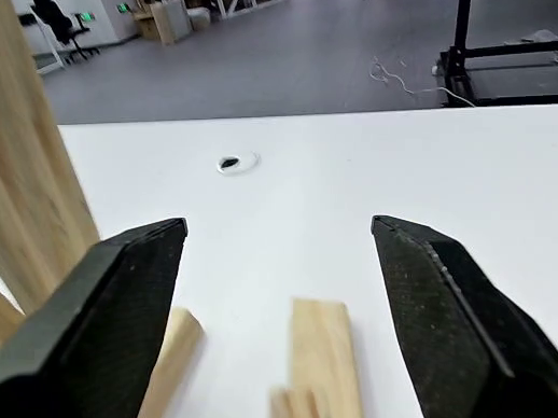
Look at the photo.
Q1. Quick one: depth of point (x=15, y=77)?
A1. Approx. 9.9cm

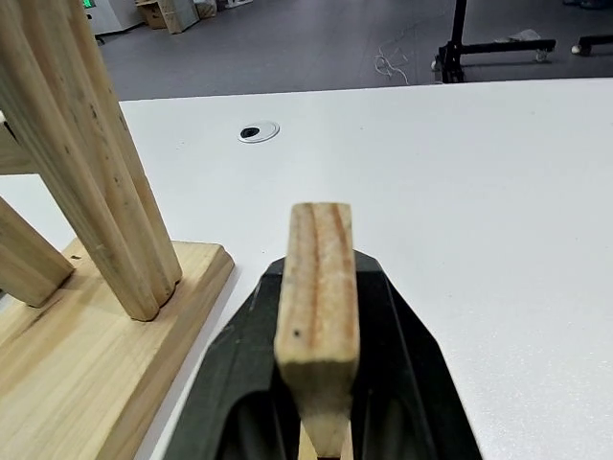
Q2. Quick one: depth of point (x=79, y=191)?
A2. Approx. 12.2cm

